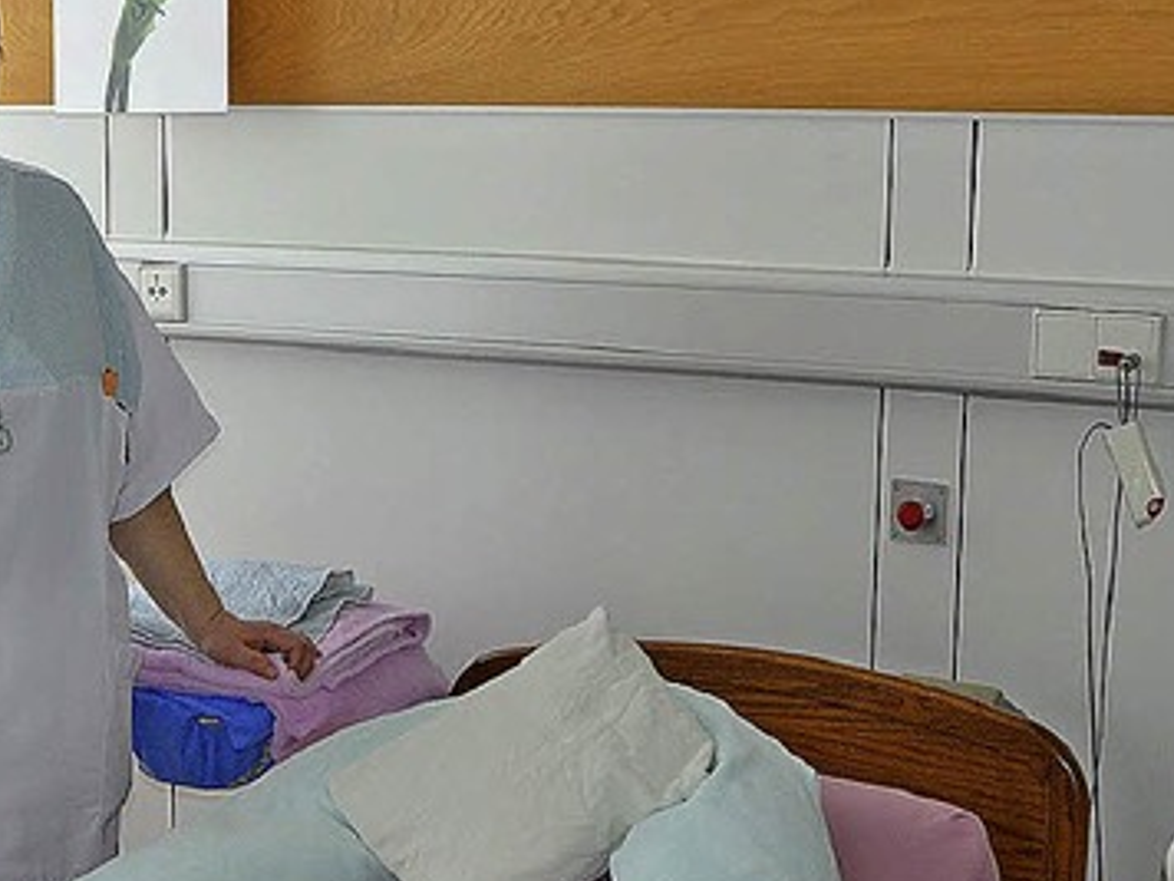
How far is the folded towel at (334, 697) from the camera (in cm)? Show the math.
Opposite edges: (136, 684), (430, 629)
Real size ~ 35.1 cm
Size in the image = sqrt((430 - 136)**2 + (684 - 629)**2) = 299 px
Focal length ~ 2670 px
Depth = focal length * real size / size in the image = 2670 * 35.1 / 299 = 313.4 cm
